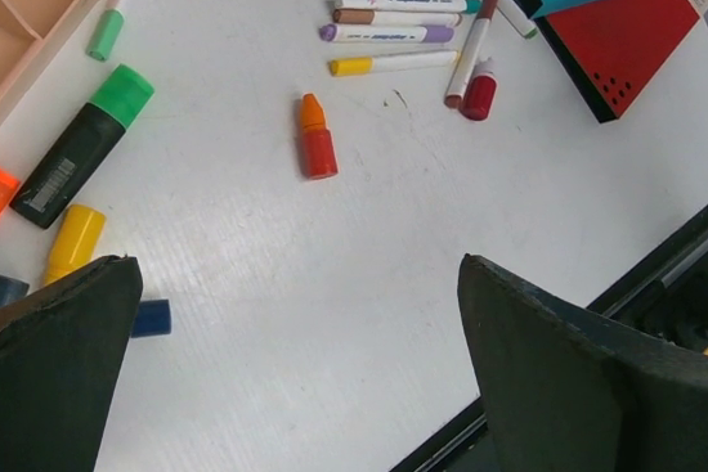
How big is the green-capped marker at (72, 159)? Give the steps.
Physical span ≈ 10.3 cm
Endpoints: (26, 218), (139, 75)
Span in the image = √((139 - 26)² + (218 - 75)²) = 182 px
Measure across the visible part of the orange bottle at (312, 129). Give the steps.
Physical span ≈ 5.9 cm
Endpoints: (306, 94), (322, 177)
Span in the image = √((322 - 306)² + (177 - 94)²) = 85 px
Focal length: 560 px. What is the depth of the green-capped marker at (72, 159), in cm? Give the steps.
Distance from the camera = focal length × physical span / span in the image = 560 × 10.3 / 182 = 31.7 cm
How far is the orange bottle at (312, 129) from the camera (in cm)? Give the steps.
Distance from the camera = focal length × physical span / span in the image = 560 × 5.9 / 85 = 38.9 cm
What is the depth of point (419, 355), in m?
0.41
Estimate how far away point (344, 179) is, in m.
0.40
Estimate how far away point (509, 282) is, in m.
0.12
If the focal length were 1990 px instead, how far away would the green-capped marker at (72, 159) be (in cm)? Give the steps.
Distance from the camera = focal length × physical span / span in the image = 1990 × 10.3 / 182 = 112.6 cm
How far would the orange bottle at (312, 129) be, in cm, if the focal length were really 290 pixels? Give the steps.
Distance from the camera = focal length × physical span / span in the image = 290 × 5.9 / 85 = 20.1 cm
